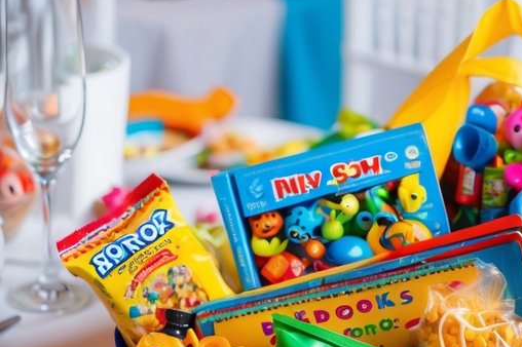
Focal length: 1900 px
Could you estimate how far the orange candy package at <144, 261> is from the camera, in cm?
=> ~142 cm
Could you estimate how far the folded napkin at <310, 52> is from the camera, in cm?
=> ~296 cm
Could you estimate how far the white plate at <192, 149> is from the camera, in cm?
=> ~195 cm
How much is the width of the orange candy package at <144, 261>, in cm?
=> ~10 cm
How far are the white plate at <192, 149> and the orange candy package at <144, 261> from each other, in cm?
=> ~55 cm
